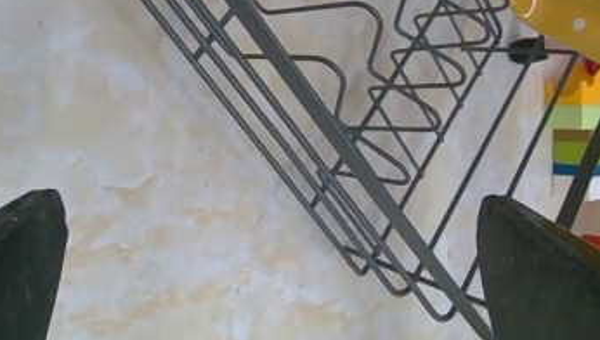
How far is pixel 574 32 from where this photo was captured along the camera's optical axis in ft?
1.367

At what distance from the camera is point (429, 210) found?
0.517 m

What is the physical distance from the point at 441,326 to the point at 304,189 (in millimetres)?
172

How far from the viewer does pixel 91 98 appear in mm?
331

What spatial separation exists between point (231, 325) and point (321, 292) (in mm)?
68

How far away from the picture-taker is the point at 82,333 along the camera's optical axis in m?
0.337

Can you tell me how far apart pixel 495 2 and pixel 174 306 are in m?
0.337

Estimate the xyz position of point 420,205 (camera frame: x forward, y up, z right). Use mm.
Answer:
(511, -23, 80)

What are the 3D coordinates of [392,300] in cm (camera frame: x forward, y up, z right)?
(49.5, -8.4, 5.9)

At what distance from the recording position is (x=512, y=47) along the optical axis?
574 millimetres

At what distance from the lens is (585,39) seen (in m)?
0.417

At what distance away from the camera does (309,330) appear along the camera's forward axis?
0.442 meters

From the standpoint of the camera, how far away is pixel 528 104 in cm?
60.2

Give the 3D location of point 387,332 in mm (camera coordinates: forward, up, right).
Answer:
(494, -104, 56)

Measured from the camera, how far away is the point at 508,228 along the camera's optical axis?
0.132m

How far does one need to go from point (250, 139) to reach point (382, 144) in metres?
0.110

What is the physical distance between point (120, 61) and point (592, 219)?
0.489 metres
